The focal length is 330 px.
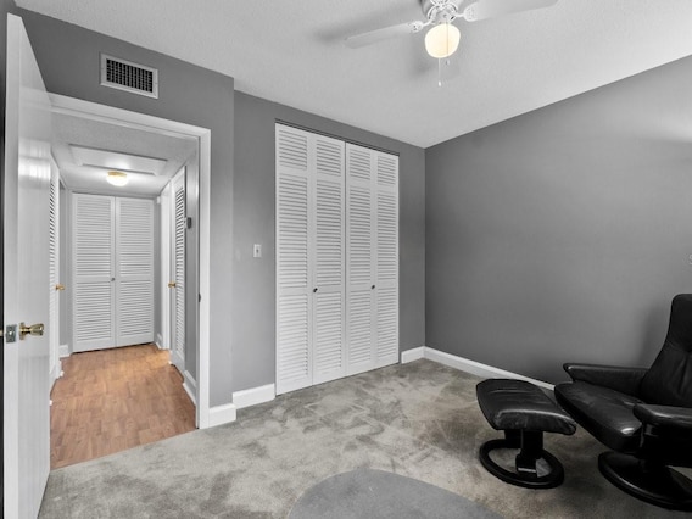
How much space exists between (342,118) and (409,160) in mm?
1098

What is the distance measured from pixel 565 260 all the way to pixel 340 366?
2336 millimetres

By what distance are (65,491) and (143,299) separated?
11.6 feet

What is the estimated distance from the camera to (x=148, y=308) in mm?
5045

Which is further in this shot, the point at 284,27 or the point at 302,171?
the point at 302,171

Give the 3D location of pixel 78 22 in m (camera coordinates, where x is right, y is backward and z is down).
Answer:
(-1.56, -2.04, -1.39)

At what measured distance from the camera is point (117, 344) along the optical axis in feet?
15.7

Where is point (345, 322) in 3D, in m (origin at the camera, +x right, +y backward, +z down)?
(0.00, -3.51, 0.66)

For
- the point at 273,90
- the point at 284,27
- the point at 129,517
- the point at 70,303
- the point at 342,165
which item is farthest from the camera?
the point at 70,303

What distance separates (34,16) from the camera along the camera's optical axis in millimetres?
1961

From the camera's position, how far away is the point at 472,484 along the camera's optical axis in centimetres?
181

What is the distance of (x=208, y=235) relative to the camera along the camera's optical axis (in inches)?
98.3

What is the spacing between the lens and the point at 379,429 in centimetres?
243

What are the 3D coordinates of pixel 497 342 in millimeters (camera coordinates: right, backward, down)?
(1541, -3317, 845)

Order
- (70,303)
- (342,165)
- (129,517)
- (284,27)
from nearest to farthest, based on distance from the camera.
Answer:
(129,517) < (284,27) < (342,165) < (70,303)

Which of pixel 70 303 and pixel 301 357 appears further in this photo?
pixel 70 303

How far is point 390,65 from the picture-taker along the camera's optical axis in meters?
2.37

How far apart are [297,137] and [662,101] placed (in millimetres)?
2833

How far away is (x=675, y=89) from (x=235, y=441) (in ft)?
12.7

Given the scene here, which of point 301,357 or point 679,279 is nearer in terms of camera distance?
point 679,279

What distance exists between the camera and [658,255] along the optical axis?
2307 mm

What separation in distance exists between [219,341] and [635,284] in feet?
10.3

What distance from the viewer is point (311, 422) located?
8.40 feet
